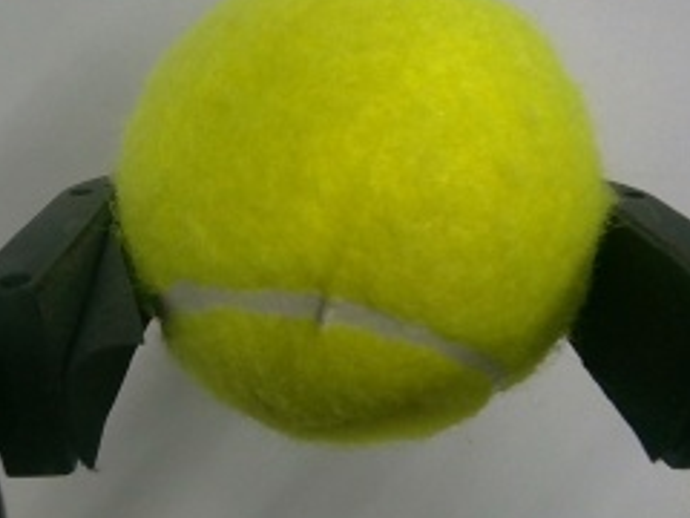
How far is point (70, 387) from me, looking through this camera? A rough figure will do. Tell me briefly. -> It's about 0.07 metres away.
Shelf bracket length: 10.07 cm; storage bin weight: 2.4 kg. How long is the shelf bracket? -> The shelf bracket is 10.07 cm long.
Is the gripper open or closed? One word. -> Open
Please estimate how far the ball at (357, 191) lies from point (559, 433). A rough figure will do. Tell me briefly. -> Roughly 0.15 metres.
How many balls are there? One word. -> One
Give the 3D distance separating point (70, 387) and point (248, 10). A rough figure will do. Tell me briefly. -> roughly 0.05 metres
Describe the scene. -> A fuzzy yellow-green tennis ball with a pale curved seam sits between two dark gripper fingers, one on each side. The background is a plain, light grey surface.
